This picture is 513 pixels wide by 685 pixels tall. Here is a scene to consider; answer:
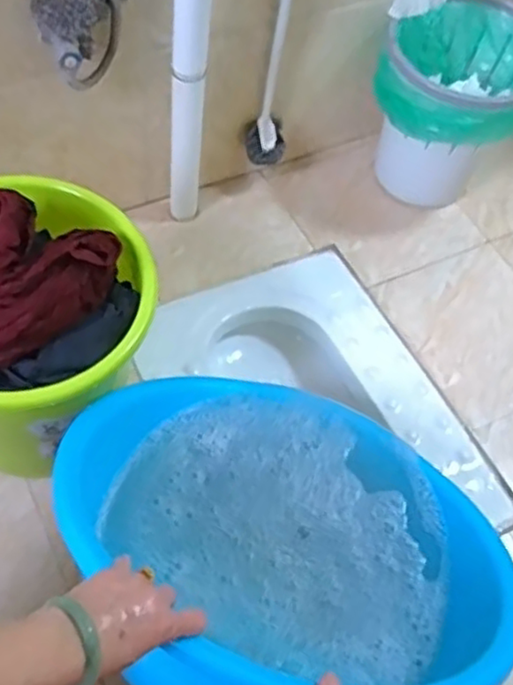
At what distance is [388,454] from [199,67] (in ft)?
1.95

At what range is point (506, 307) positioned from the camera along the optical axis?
48.00 inches

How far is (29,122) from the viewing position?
100.9 centimetres

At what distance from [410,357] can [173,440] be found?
459mm

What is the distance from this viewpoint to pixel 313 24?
3.710ft

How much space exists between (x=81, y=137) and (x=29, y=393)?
0.54 meters

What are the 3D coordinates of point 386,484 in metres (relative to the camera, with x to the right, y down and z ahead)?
(0.161, 0.178, 0.870)

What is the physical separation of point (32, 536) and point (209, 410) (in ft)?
0.96

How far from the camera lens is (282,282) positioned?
1.20m

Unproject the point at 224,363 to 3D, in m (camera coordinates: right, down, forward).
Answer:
(-0.054, 0.035, 1.140)

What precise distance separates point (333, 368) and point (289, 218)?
311 millimetres

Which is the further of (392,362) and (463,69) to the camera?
(463,69)

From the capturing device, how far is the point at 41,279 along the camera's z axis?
68.8 centimetres

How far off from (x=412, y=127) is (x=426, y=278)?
255mm

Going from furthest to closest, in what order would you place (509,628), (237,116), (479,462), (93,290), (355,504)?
(237,116) → (479,462) → (355,504) → (93,290) → (509,628)

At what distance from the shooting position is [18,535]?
890 mm

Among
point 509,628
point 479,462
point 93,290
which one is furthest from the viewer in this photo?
point 479,462

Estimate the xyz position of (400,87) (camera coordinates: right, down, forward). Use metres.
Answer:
(0.216, -0.386, 1.111)

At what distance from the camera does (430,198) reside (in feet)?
4.30

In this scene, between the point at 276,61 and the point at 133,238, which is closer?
the point at 133,238

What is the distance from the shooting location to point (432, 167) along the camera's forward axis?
128.0 centimetres

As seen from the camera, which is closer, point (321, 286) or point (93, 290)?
point (93, 290)

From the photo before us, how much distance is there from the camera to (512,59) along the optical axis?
1.24m
